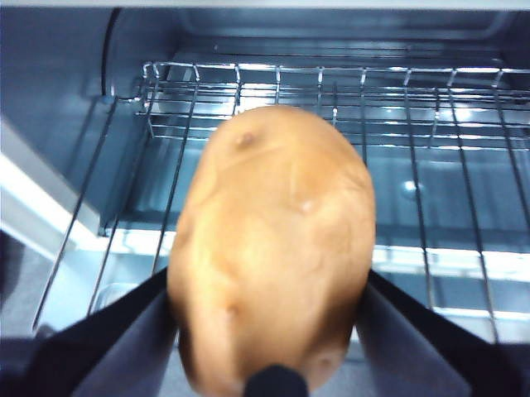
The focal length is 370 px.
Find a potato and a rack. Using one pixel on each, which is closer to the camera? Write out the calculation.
Potato: at (273, 248), depth ≈ 8.2 cm
Rack: at (431, 116), depth ≈ 26.2 cm
Depths: 8.2 < 26.2
Answer: potato
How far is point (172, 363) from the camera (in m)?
0.218
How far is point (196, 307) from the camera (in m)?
0.084
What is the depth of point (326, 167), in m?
0.090
